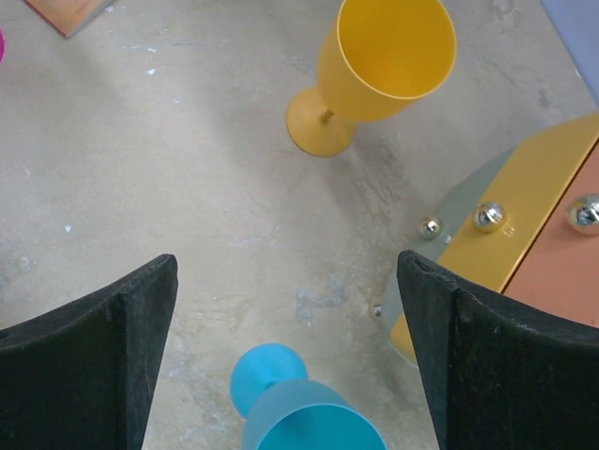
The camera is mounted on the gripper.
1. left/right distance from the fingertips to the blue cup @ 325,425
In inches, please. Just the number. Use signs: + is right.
+1
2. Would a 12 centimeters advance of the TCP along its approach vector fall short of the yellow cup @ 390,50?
Yes.
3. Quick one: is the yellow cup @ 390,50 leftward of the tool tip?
No.
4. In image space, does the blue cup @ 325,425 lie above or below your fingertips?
Below.
